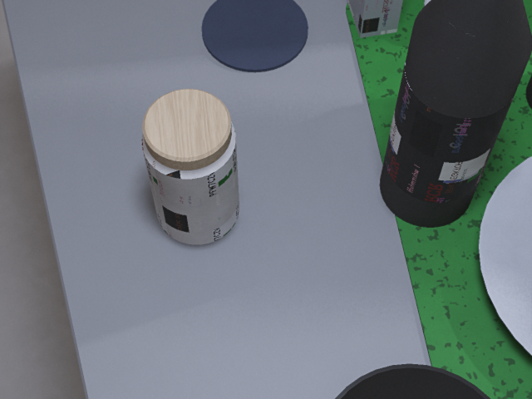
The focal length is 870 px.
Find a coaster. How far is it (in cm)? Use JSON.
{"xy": [254, 33], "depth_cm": 79.7}
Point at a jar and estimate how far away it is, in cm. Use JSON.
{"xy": [192, 165], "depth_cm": 59.1}
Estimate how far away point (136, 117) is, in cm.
75.5
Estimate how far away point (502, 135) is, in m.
0.742
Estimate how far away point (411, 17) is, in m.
0.809
